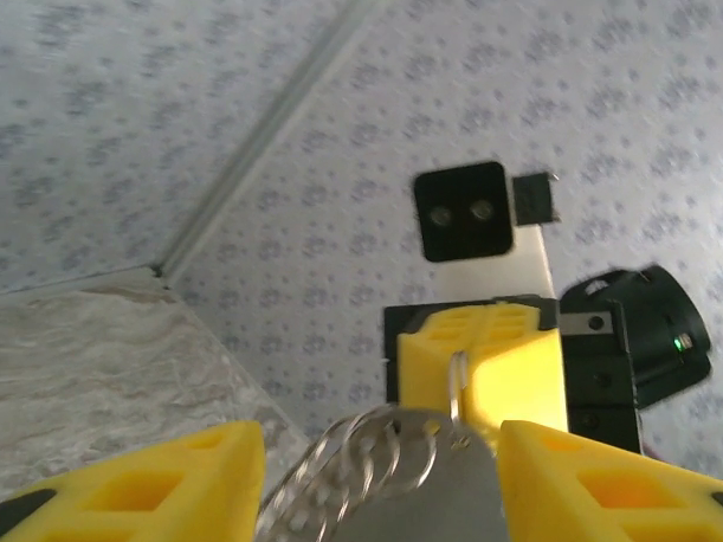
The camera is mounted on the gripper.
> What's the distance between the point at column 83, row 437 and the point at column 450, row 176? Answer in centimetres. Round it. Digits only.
55
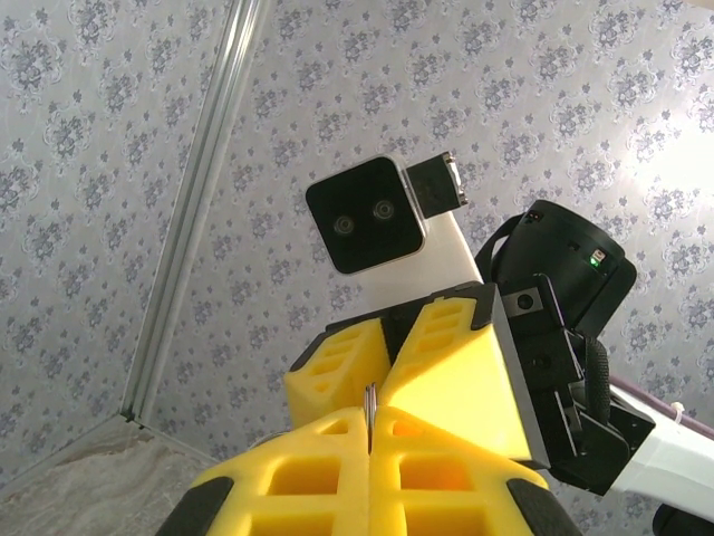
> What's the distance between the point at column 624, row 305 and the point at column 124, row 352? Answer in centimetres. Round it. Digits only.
84
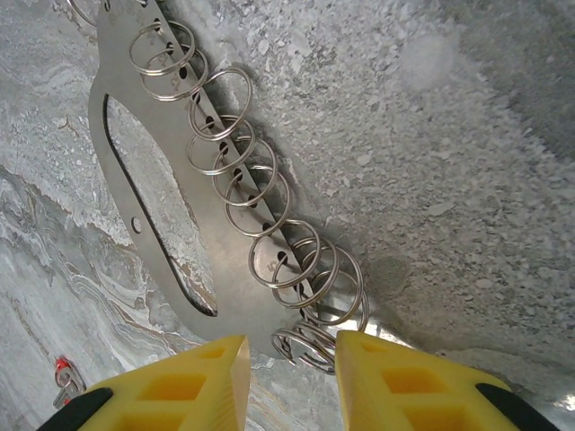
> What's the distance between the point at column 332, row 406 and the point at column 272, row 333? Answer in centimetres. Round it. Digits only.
3
